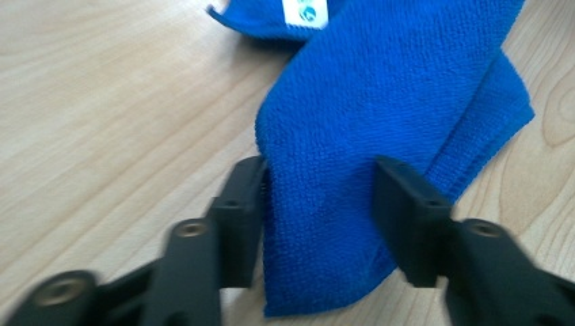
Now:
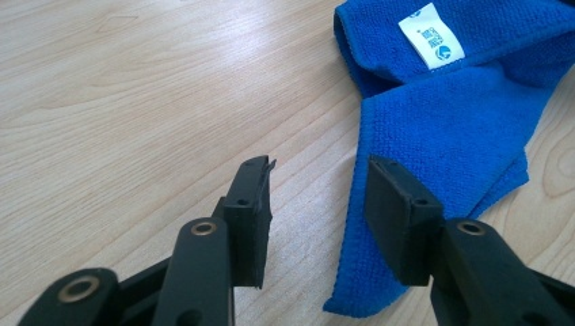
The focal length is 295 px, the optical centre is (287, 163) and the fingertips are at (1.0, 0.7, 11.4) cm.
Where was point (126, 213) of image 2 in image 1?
[62, 201]
